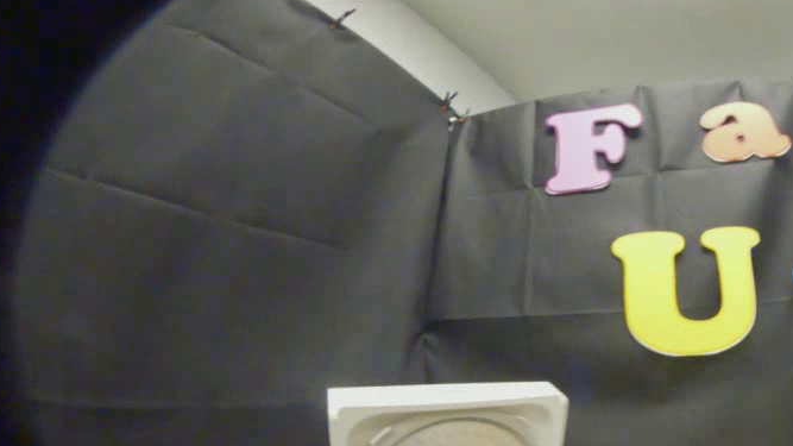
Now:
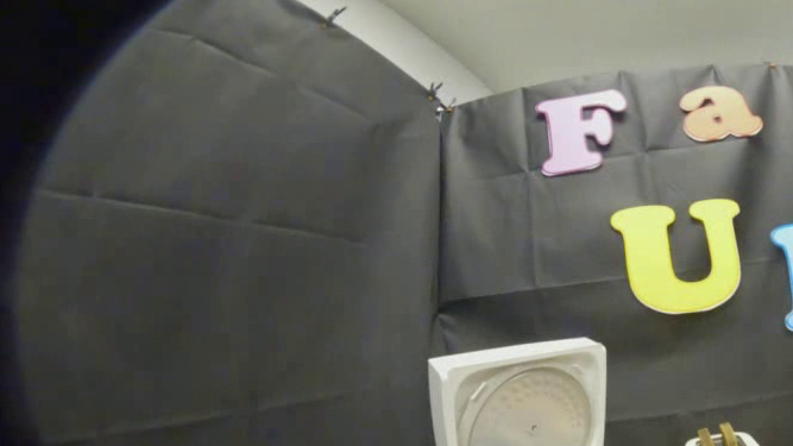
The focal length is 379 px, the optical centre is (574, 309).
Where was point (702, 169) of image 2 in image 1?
[720, 193]
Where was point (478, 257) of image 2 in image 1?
[469, 276]
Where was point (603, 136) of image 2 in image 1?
[614, 153]
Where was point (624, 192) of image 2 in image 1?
[632, 215]
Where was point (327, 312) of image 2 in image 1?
[299, 321]
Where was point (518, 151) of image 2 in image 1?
[524, 166]
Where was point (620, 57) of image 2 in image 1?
[645, 71]
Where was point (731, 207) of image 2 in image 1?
[750, 237]
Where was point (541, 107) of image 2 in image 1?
[551, 120]
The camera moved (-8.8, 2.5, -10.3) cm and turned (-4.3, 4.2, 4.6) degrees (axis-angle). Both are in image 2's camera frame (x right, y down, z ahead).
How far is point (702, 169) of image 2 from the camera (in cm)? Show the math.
Same point in image 1: (720, 193)
Lens distortion: too large to triangulate
Depth ≈ 96.0 cm
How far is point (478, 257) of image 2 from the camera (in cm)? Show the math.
Same point in image 1: (469, 276)
Lens distortion: too large to triangulate
Depth ≈ 110.1 cm
